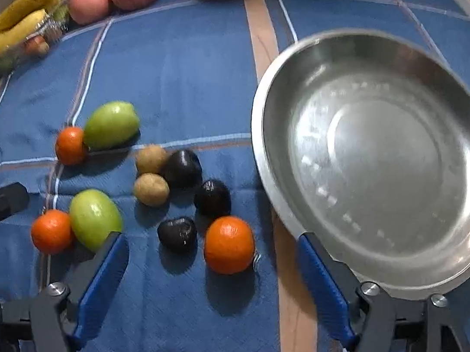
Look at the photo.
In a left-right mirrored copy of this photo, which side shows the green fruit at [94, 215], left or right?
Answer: Right.
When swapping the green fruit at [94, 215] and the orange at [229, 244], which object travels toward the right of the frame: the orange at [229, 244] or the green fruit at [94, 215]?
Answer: The green fruit.
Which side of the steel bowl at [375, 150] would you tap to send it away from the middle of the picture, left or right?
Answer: Left.
